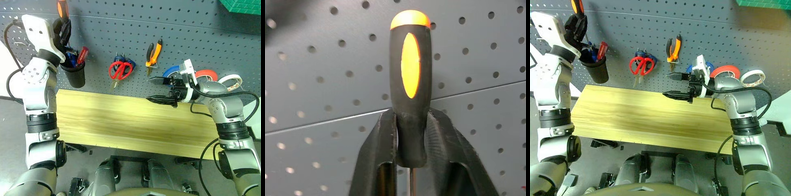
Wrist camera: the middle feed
[request] would the handle near (410, 81) be more than 3.2 centimetres across
Return a boolean.
[reply] false
[request] What's the range from the camera to the handle near (410, 81)? (in centimetres) Roughly is fine.
[reply] 8 centimetres
[request] Longest visible extent of the handle near (410, 81)? (in centimetres) Roughly is fine.
[reply] 9 centimetres
